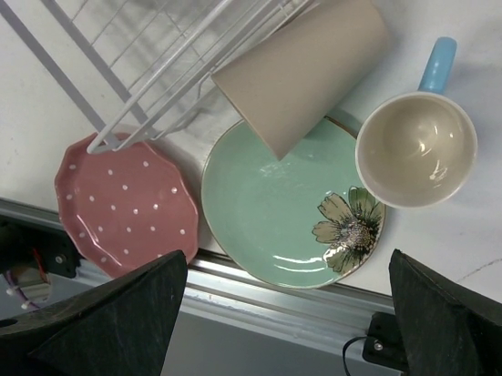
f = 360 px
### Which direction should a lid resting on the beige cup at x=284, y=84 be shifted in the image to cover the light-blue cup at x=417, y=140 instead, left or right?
right

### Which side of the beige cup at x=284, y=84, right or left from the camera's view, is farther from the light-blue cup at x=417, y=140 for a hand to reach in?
left

